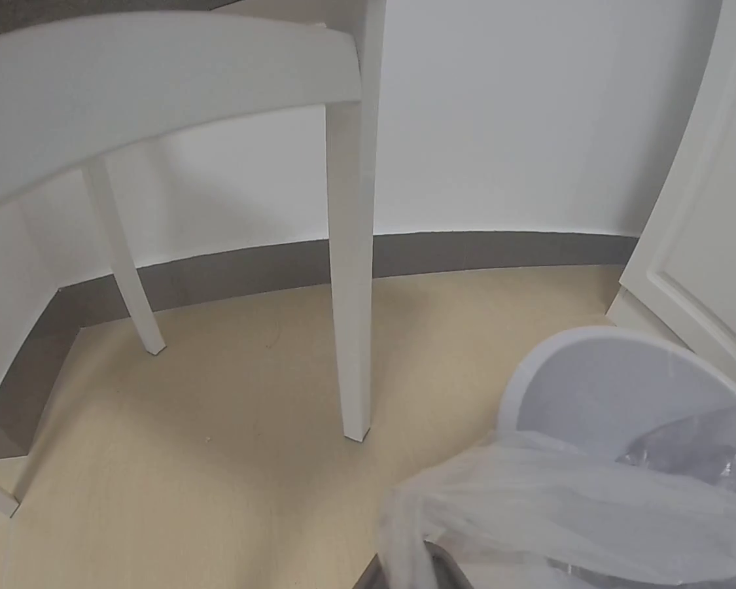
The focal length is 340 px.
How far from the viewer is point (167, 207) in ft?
1.734

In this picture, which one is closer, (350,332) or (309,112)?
(350,332)

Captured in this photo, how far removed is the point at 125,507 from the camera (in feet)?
0.991

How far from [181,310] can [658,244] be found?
34.40 inches

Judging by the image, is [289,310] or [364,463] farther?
[289,310]

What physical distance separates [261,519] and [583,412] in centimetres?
33.0

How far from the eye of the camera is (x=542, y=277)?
2.429 ft

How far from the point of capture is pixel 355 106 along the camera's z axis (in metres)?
0.195

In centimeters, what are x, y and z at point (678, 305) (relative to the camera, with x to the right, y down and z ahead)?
(52.2, -1.1, 43.9)

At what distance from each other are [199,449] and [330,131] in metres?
0.379

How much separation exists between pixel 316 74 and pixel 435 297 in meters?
0.529

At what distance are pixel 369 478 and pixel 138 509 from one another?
279mm

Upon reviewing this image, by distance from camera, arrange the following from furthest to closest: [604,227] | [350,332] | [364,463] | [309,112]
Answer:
[604,227] → [309,112] → [364,463] → [350,332]

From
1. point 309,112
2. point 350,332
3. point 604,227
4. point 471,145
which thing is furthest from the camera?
point 604,227

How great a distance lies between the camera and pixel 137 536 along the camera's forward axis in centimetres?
27.5

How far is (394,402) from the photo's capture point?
43.7 cm

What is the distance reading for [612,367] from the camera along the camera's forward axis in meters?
0.199

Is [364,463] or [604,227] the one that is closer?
[364,463]

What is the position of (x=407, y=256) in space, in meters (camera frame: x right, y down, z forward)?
(0.077, -0.078, 0.687)

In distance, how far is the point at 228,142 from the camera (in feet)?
1.652

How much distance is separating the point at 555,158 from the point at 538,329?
14.34 inches

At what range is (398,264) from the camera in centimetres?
69.2

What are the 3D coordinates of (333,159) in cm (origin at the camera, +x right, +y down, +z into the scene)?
(-2.3, -8.8, 22.0)
